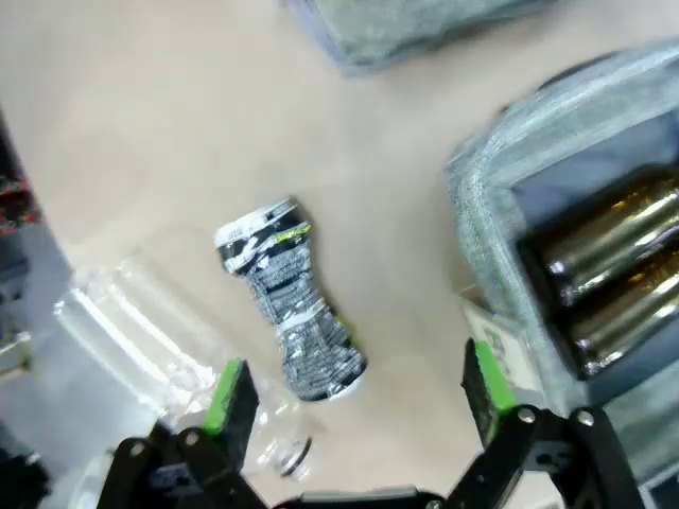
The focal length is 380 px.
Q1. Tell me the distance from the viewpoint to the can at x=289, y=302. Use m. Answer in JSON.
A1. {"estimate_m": 0.232}

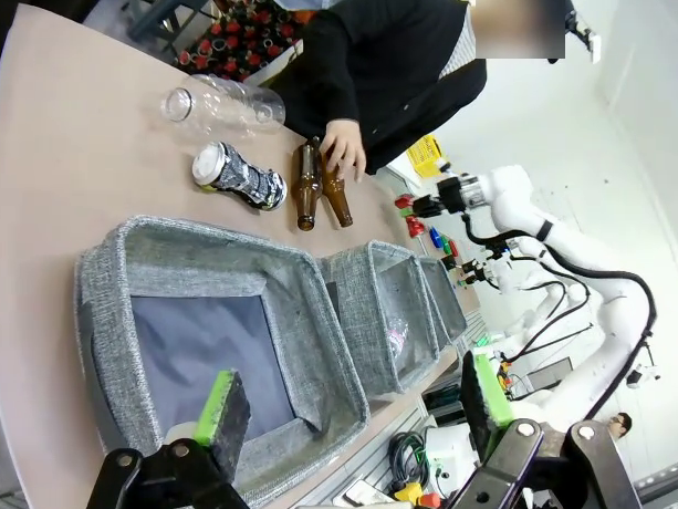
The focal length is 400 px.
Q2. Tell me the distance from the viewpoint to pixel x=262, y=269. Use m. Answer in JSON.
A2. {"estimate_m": 0.477}

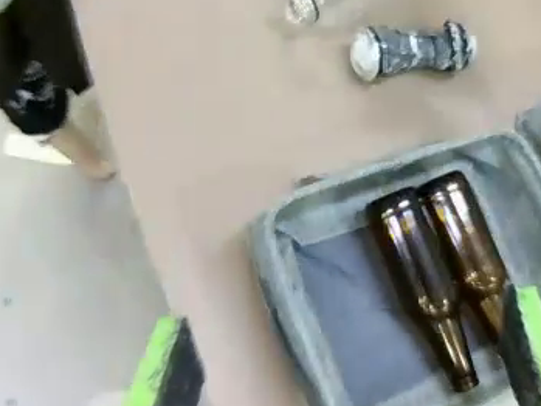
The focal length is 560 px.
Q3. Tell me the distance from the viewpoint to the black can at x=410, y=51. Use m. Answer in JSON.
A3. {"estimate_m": 0.552}

